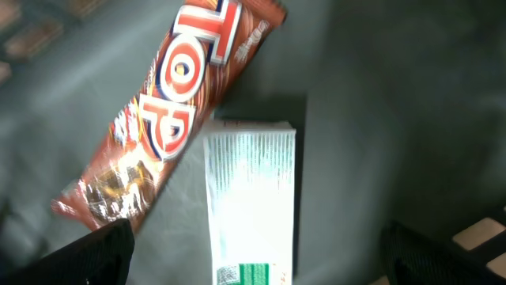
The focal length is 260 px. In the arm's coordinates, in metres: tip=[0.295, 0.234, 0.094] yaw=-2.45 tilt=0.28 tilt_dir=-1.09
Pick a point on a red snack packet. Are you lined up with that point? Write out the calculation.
Red snack packet: pixel (220, 28)
Where the gripper would land: (246, 173)
Error right in the image ≈ -0.014 m
Error up in the image ≈ 0.086 m
Image right, in the arm's axes = (cos(yaw), sin(yaw)) = (cos(-2.45), sin(-2.45)) = (-0.770, -0.638)
Image up, in the arm's axes = (-sin(yaw), cos(yaw)) = (0.638, -0.770)
Move = error right · image right + error up · image up = -0.014 · (-0.770, -0.638) + 0.086 · (0.638, -0.770) = (0.066, -0.057) m
New position = tip + move = (0.295, 0.234) + (0.066, -0.057) = (0.361, 0.177) m
Length of the move = √(0.066² + (-0.057)²) = 0.087 m
Lined up (within 0.02 m)? 0.087 ≥ 0.02, so no
